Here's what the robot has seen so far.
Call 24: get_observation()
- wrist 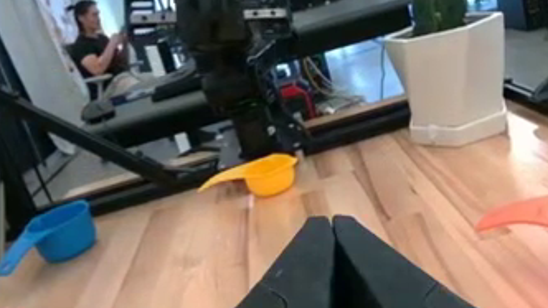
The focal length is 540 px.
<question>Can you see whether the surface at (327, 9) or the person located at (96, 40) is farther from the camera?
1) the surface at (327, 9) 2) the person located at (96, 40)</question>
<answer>2</answer>
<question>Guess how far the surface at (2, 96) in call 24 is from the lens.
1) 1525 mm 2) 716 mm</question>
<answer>2</answer>
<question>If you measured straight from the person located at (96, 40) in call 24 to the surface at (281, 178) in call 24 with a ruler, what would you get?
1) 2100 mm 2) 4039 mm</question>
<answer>2</answer>
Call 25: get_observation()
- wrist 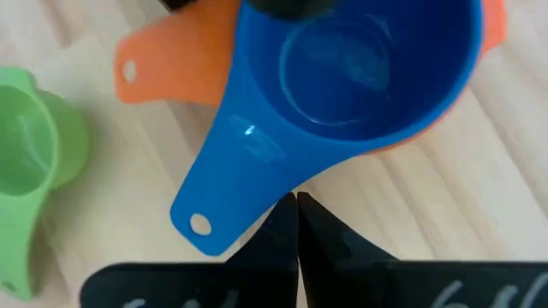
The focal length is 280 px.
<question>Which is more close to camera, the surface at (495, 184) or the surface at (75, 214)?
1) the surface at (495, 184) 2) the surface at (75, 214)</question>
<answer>1</answer>
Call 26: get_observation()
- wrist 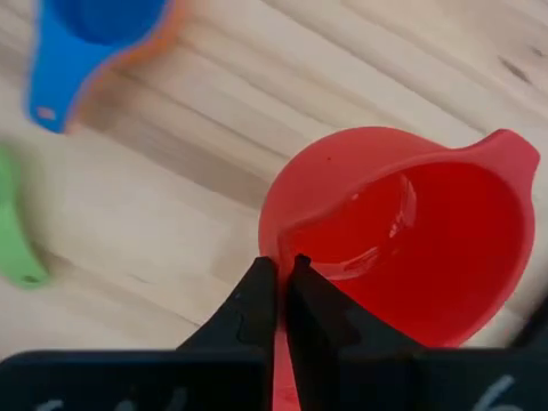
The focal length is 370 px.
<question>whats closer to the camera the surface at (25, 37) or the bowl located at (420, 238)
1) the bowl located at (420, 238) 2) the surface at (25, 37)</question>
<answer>1</answer>
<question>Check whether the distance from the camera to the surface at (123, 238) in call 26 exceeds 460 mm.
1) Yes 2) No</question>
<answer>2</answer>
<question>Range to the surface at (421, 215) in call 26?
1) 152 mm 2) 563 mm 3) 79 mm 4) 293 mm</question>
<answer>1</answer>
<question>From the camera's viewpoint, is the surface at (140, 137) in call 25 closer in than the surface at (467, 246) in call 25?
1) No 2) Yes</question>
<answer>1</answer>
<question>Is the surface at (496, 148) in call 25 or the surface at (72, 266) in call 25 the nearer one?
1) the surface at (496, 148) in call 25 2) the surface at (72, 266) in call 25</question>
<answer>1</answer>
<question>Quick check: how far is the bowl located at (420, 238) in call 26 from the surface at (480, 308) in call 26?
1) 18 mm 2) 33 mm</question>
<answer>2</answer>
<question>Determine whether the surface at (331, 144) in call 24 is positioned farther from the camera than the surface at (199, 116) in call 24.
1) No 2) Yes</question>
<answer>1</answer>
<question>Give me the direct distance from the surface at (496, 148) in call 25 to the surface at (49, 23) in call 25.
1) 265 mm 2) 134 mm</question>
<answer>1</answer>
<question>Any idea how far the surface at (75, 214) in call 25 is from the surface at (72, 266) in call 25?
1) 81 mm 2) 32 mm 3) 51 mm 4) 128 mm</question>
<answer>2</answer>
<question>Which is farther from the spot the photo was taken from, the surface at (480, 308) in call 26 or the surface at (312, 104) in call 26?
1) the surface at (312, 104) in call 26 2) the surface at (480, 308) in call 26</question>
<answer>1</answer>
